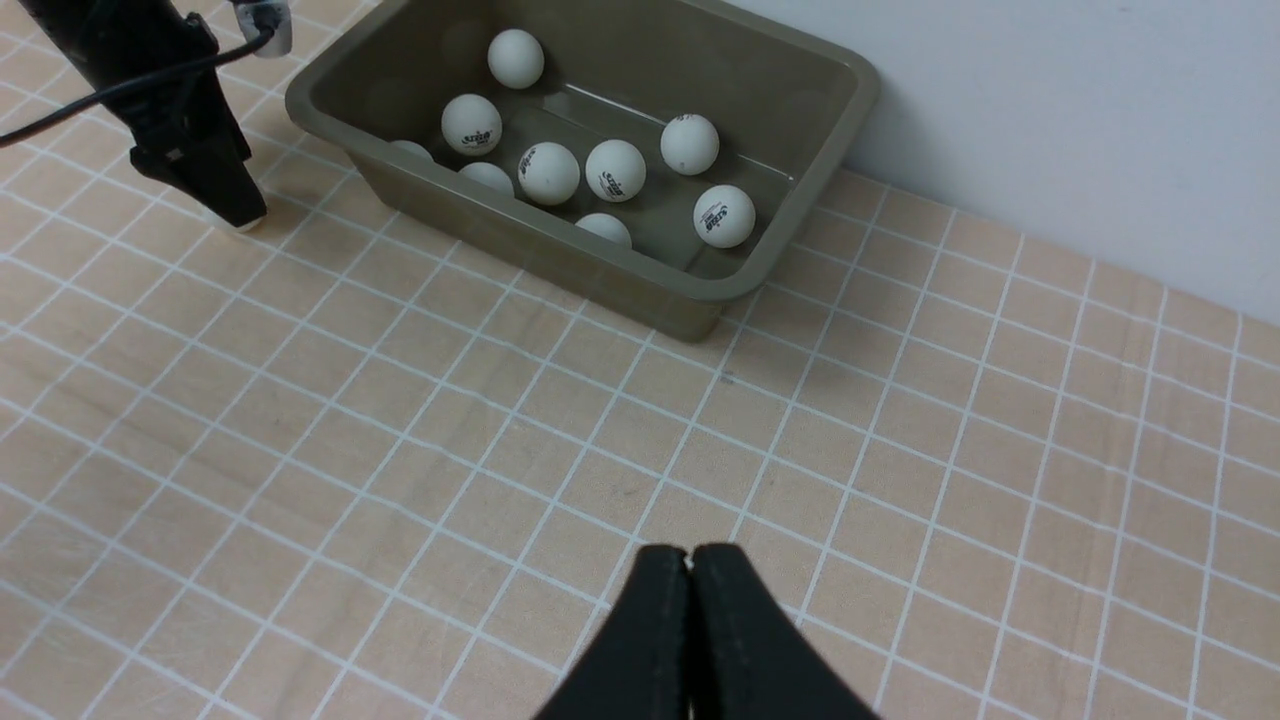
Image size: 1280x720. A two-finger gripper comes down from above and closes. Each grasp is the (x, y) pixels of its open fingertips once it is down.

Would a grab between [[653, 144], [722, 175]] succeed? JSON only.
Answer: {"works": true}

